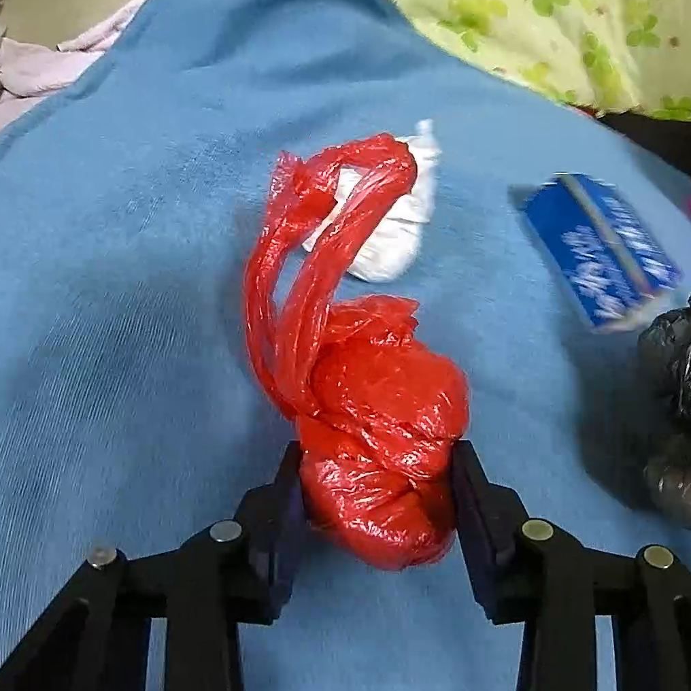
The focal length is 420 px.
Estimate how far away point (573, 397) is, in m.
0.180
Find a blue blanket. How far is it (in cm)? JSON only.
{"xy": [41, 380], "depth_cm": 12.1}
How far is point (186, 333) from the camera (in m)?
0.149
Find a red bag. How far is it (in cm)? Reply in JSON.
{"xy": [377, 407], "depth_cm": 10.7}
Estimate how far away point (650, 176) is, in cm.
44.5
